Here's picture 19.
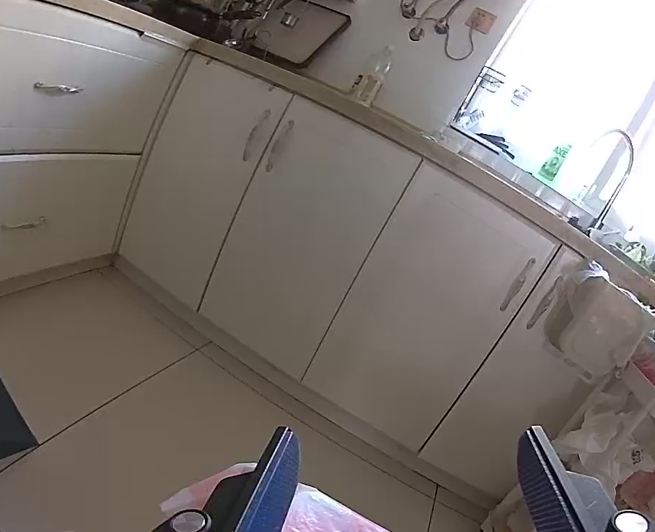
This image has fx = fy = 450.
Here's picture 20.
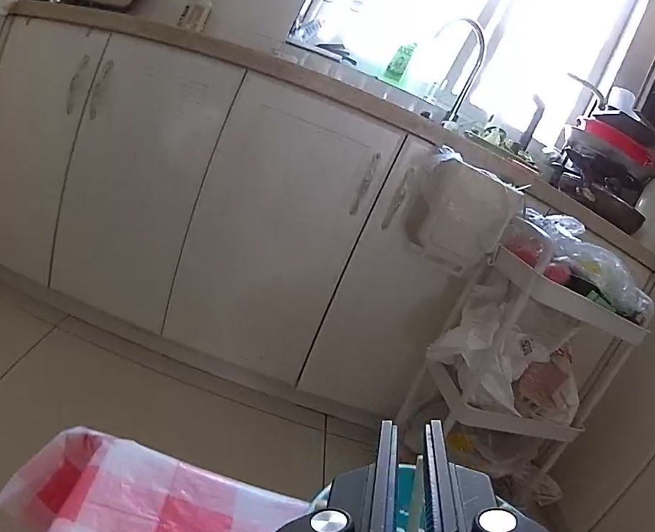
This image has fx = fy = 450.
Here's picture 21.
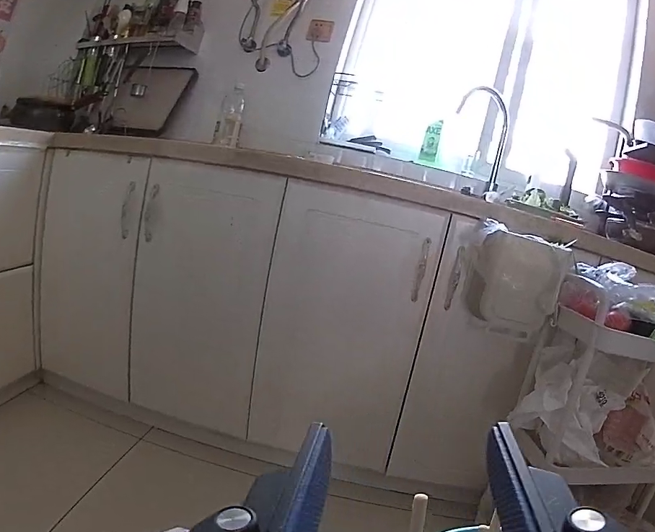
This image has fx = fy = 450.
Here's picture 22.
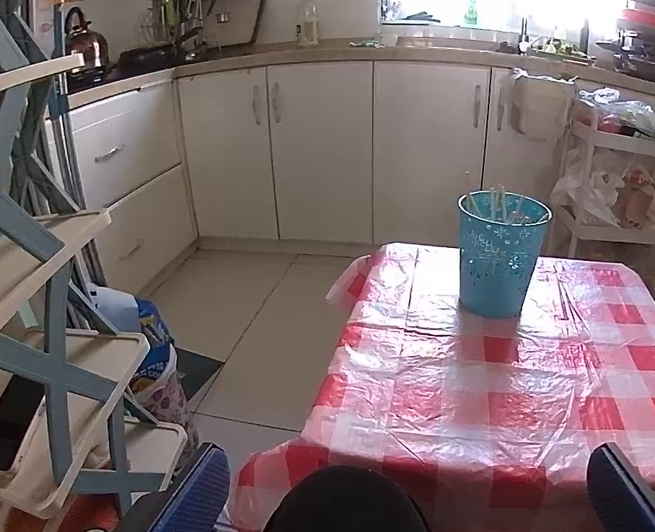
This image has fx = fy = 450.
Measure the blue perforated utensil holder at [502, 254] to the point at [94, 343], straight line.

About 55 cm.

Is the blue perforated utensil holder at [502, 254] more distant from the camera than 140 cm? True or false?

False.

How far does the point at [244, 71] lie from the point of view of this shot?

About 147 cm.

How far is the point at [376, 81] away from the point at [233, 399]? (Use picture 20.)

About 108 cm.

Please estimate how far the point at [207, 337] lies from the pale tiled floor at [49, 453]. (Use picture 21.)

About 55 cm.

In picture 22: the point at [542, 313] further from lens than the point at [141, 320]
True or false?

False.

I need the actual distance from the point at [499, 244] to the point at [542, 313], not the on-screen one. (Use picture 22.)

About 16 cm.

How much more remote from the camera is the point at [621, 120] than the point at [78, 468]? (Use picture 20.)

About 78 cm.

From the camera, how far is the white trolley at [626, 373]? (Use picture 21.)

About 68 cm.

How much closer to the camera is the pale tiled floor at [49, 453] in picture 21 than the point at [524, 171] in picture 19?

50 cm.

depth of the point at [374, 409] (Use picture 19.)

About 114 cm.

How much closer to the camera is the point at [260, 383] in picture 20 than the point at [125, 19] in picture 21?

28 cm.

